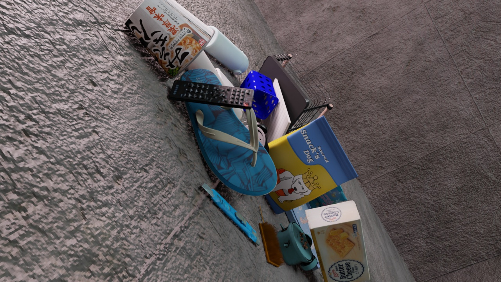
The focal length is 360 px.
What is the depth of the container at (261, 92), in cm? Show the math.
Opposite edges: (249, 71), (271, 112)
True size across the view ≈ 13.6 cm
Size in pixels = √((271 - 249)² + (112 - 71)²) = 47 px
Depth = focal length × true size / size in pixels = 360 × 13.6 / 47 = 104.2 cm
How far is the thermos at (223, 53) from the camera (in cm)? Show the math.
Opposite edges: (208, 26), (249, 63)
True size across the view ≈ 15.8 cm
Size in pixels = √((249 - 208)² + (63 - 26)²) = 55 px
Depth = focal length × true size / size in pixels = 360 × 15.8 / 55 = 103.4 cm
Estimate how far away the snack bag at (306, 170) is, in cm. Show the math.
Opposite edges: (265, 197), (346, 155)
True size across the view ≈ 20.7 cm
Size in pixels = √((346 - 265)² + (197 - 155)²) = 91 px
Depth = focal length × true size / size in pixels = 360 × 20.7 / 91 = 81.9 cm
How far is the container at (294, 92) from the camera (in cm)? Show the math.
Opposite edges: (277, 54), (309, 123)
True size across the view ≈ 24.1 cm
Size in pixels = √((309 - 277)² + (123 - 54)²) = 76 px
Depth = focal length × true size / size in pixels = 360 × 24.1 / 76 = 114.2 cm
